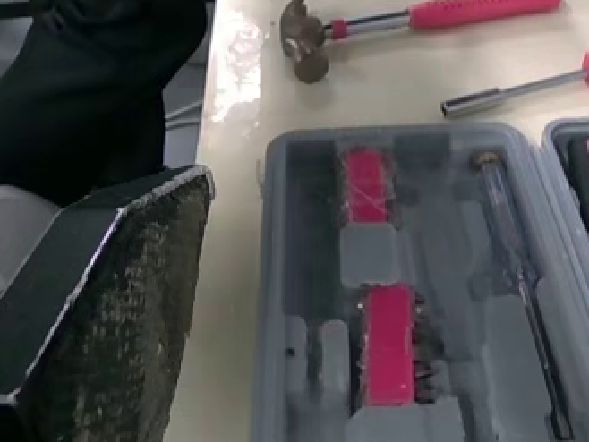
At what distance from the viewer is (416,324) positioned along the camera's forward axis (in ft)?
0.858

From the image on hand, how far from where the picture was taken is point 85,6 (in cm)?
87.5

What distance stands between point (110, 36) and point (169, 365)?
0.868 metres

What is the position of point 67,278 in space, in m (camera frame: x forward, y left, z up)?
(0.068, 0.020, -0.005)

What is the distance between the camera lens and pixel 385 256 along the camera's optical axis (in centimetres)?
28.0

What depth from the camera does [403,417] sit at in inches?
9.36

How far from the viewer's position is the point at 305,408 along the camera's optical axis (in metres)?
0.250

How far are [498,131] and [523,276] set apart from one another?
8.0 cm

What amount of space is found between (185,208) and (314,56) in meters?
0.311

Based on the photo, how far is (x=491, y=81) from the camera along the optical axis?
0.379 m

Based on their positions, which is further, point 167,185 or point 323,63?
point 323,63

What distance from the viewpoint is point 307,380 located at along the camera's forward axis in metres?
0.256

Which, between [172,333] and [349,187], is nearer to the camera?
[172,333]

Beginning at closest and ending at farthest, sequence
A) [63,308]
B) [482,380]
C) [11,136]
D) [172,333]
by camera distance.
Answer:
[63,308]
[172,333]
[482,380]
[11,136]

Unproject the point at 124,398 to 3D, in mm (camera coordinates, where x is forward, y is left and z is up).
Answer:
(73, 16, -17)

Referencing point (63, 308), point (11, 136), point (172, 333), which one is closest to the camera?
point (63, 308)

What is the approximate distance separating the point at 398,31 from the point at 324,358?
0.770 ft

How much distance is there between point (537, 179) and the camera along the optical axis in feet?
0.976

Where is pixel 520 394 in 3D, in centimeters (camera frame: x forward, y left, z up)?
(23.8, -7.6, -5.9)

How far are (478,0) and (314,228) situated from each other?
20.5 centimetres

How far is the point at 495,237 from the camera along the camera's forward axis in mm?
289
